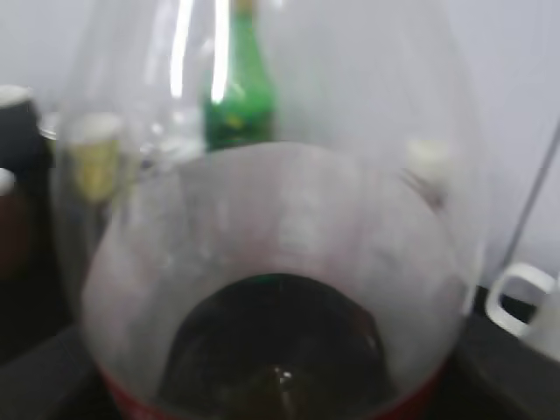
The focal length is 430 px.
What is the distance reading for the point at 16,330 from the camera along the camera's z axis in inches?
10.84

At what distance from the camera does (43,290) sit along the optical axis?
308 millimetres
